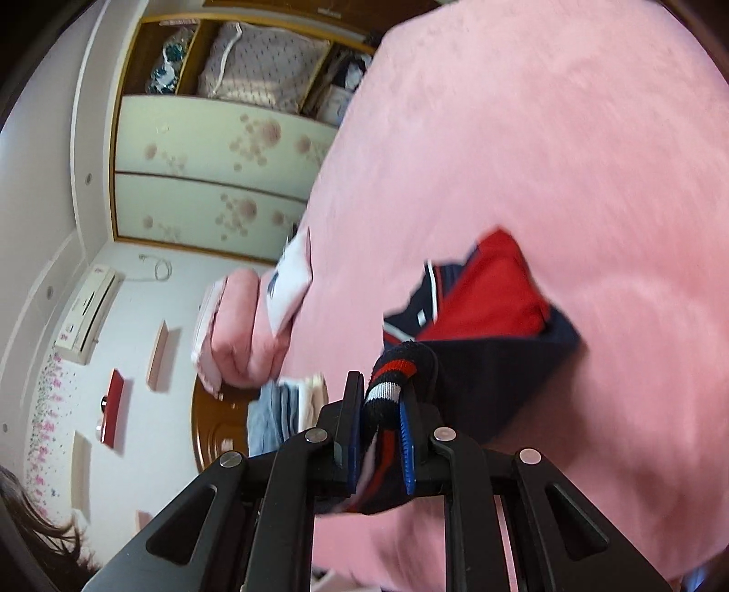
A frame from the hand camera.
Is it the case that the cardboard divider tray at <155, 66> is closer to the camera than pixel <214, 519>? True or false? no cardboard divider tray in view
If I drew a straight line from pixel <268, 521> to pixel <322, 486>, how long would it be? 2.3 cm
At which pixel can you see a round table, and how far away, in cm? not visible
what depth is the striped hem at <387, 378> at 10.4 cm
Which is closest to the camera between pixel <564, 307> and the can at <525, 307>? not visible
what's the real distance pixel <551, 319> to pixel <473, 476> 26.1 cm
